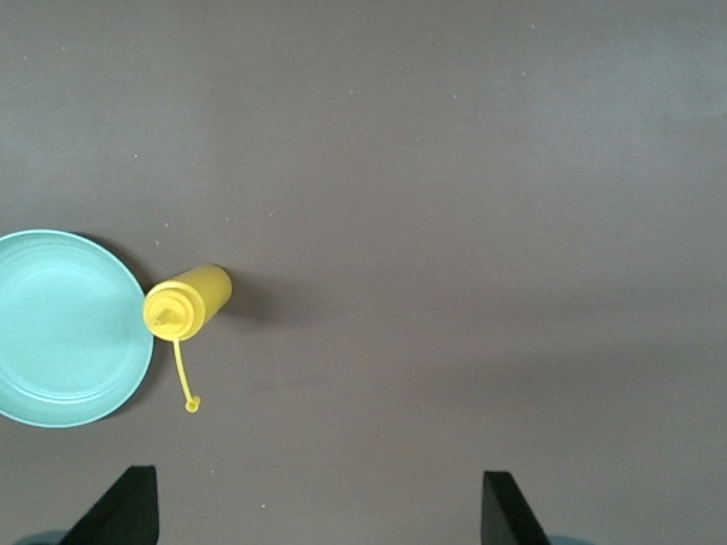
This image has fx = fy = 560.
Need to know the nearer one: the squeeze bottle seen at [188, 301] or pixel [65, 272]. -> the squeeze bottle seen at [188, 301]
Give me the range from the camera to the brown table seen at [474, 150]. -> 561 millimeters
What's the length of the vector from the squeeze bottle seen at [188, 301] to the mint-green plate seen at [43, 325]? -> 233 millimeters
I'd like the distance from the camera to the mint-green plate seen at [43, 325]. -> 552 millimeters
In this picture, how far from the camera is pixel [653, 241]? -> 585 millimeters
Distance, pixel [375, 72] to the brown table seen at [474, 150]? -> 125 millimeters
